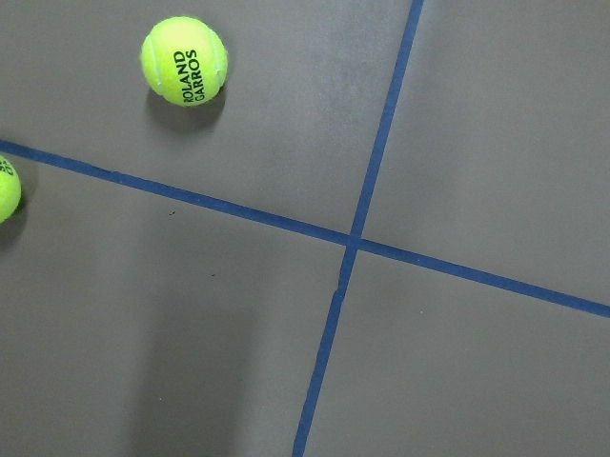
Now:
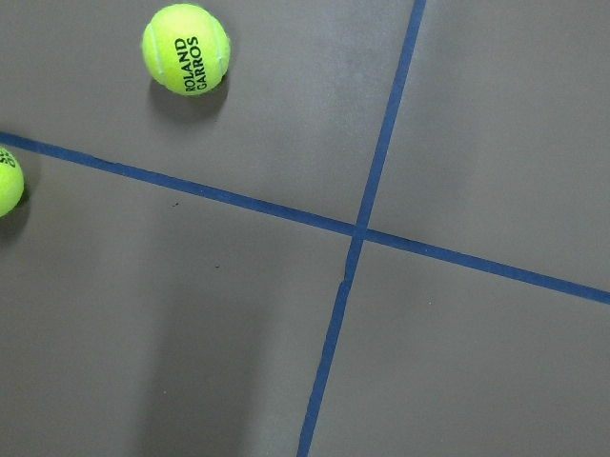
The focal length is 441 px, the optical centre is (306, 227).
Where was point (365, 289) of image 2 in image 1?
[358, 298]
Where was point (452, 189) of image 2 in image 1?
[443, 201]
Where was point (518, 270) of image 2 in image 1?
[507, 280]
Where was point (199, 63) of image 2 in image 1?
[198, 75]
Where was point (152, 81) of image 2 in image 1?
[150, 91]
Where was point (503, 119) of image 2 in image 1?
[493, 133]
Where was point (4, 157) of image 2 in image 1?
[2, 165]
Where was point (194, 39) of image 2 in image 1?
[193, 52]
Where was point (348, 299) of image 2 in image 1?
[341, 307]
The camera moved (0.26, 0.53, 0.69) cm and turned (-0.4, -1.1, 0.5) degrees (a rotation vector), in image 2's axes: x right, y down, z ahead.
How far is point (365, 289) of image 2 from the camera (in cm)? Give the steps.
Same point in image 1: (358, 298)
Lens distortion: small
Corrected for the turn = (358, 298) rotated by (0.4, 1.1, -0.5) degrees = (367, 295)
Shift in y = 295 - 289 = 6 px, too small to triangulate
Depth ≈ 37.3 cm
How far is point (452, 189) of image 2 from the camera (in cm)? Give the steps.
Same point in image 1: (443, 201)
Lens distortion: small
Corrected for the turn = (443, 201) rotated by (0.4, 1.1, -0.5) degrees = (452, 196)
Shift in y = 196 - 189 = 7 px, too small to triangulate
Depth ≈ 37.9 cm
